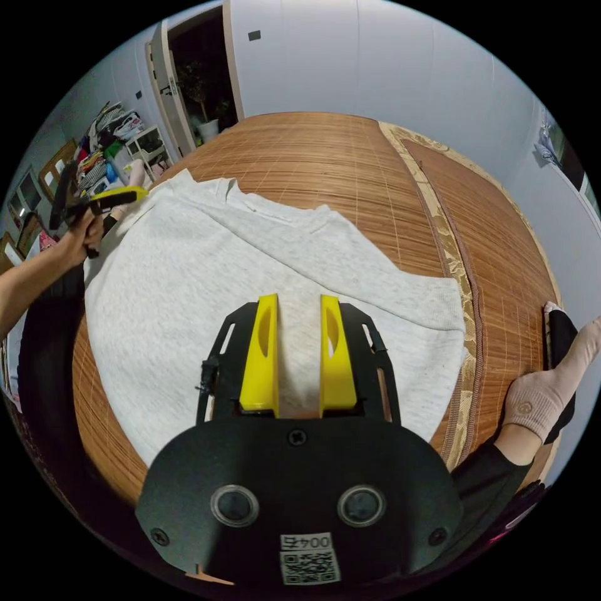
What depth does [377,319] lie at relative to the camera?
7.65 inches

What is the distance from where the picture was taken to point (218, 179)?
1.191 feet

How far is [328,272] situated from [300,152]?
51.8 centimetres

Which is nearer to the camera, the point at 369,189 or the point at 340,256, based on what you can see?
the point at 340,256

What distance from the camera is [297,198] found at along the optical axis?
13.29 inches

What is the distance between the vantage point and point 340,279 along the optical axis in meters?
0.226

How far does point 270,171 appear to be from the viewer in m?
0.398

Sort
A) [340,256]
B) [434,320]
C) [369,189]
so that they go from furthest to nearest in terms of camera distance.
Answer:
[369,189] → [340,256] → [434,320]

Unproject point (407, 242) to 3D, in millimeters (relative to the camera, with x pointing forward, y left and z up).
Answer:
(282, -200, 119)

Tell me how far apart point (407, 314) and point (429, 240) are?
0.216m

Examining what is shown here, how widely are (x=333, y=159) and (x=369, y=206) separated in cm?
25.8

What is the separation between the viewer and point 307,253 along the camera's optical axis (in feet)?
0.820

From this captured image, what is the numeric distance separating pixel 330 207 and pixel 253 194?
174 millimetres

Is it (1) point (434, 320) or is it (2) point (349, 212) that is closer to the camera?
(1) point (434, 320)

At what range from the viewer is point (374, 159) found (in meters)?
0.434

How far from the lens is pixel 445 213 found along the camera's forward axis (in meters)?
0.326

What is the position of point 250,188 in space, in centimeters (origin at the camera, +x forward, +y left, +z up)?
(36.3, 12.5, 28.7)

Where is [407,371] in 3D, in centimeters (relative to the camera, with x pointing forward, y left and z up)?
(16.2, -11.6, -7.1)

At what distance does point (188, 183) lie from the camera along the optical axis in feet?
1.209

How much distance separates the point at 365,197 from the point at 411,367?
357 mm

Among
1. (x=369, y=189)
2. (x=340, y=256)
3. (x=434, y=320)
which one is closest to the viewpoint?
(x=434, y=320)

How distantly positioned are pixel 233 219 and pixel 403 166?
0.587 meters

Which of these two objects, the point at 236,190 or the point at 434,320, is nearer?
the point at 434,320
